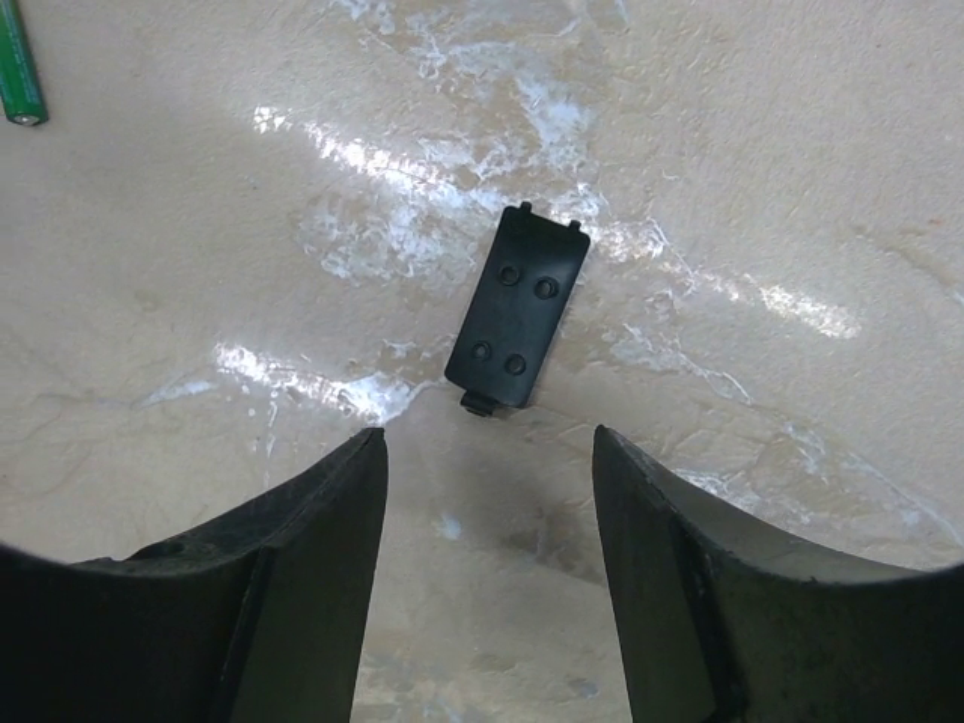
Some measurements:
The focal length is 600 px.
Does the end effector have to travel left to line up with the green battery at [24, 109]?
Yes
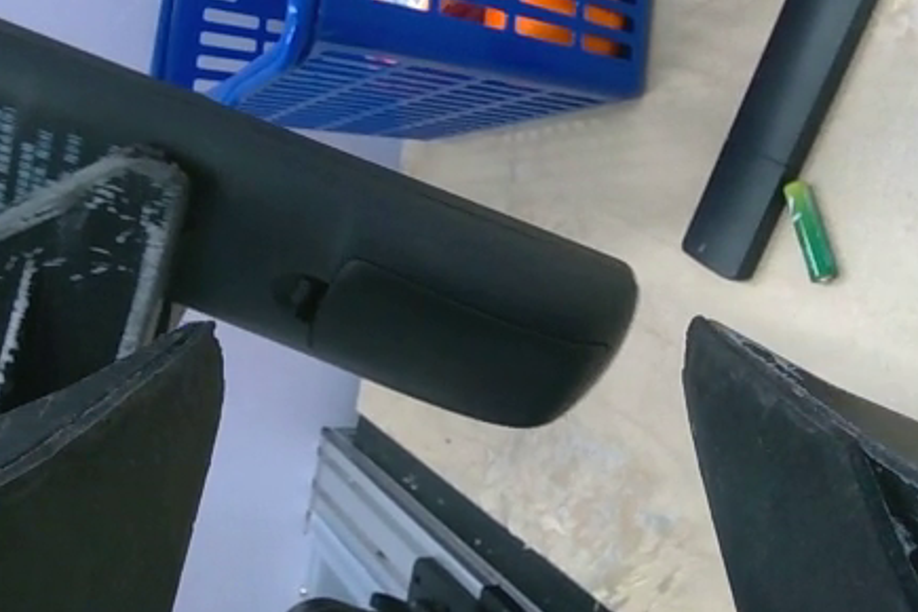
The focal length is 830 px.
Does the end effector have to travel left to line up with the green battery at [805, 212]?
No
